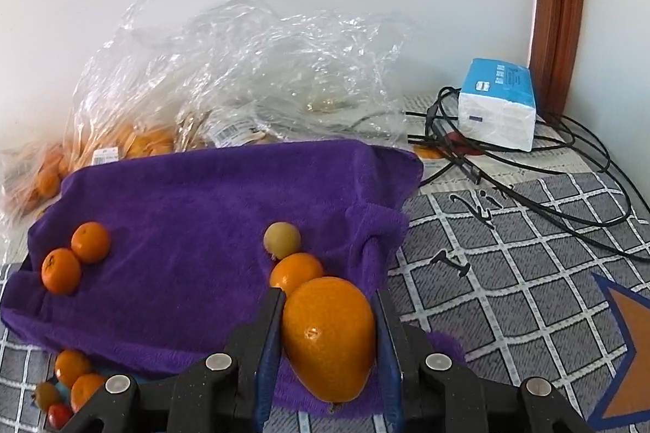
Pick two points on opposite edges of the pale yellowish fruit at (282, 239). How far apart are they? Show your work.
Actual size ≈ 2.8 cm
Edges: (264, 247), (299, 232)
Size in pixels = √((299 − 264)² + (247 − 232)²) = 38 px
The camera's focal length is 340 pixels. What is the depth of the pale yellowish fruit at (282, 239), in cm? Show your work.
Distance = focal length × actual size / size in pixels = 340 × 2.8 / 38 = 25.1 cm
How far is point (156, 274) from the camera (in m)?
0.247
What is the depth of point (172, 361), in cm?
16.5
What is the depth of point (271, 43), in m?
0.323
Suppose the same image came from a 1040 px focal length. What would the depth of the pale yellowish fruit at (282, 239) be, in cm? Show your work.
Distance = focal length × actual size / size in pixels = 1040 × 2.8 / 38 = 76.6 cm
